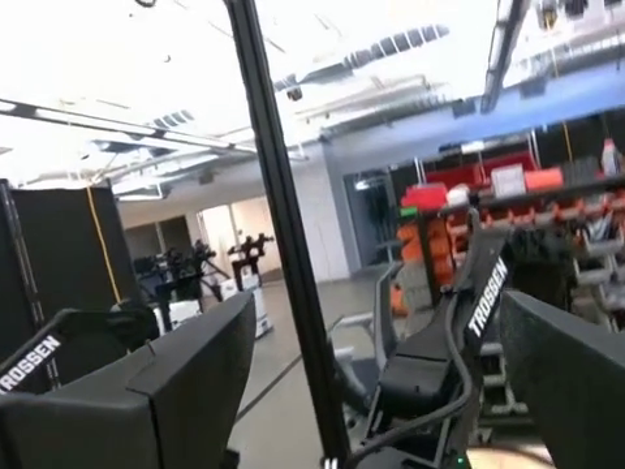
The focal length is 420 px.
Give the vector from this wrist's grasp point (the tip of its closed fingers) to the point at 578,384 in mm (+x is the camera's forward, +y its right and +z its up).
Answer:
(-36, 31, -8)

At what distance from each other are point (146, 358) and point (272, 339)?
508.3 centimetres

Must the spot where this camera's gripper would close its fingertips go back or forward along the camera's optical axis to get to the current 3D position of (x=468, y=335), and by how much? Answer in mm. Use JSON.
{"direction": "forward", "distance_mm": 258}

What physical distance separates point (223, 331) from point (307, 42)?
160.69 inches

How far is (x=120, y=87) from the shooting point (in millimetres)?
3945

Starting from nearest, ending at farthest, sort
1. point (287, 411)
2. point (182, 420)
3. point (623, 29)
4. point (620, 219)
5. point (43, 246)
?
point (182, 420) < point (620, 219) < point (43, 246) < point (287, 411) < point (623, 29)

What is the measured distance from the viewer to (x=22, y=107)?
2.693m

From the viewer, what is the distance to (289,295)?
2.098 ft

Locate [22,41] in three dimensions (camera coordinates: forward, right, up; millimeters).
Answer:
(3048, -2028, 1356)

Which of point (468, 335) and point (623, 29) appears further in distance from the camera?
point (623, 29)

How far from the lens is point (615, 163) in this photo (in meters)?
2.008

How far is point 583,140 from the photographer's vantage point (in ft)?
13.690

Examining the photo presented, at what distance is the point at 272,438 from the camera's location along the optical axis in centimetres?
271.3

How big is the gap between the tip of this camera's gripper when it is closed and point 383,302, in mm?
2253

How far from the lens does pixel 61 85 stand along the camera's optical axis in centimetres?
373.7

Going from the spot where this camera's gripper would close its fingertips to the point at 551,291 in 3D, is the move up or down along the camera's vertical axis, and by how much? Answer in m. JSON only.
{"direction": "down", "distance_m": 0.047}

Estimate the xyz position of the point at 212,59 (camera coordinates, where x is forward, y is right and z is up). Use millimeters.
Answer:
(3695, -858, 1516)

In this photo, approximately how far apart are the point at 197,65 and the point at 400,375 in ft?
12.922

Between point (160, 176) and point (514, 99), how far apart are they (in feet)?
14.124

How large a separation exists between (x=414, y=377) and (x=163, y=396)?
30.8 cm

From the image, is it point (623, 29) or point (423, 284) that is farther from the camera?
point (623, 29)

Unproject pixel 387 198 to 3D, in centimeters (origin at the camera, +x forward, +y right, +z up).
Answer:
(508.0, 91.2, 43.3)

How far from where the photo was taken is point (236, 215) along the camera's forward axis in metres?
5.128

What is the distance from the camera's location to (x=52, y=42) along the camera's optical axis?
3.120 m

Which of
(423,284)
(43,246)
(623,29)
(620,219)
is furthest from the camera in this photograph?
(623,29)

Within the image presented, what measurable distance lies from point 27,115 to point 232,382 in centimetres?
331.4

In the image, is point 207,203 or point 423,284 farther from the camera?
point 207,203
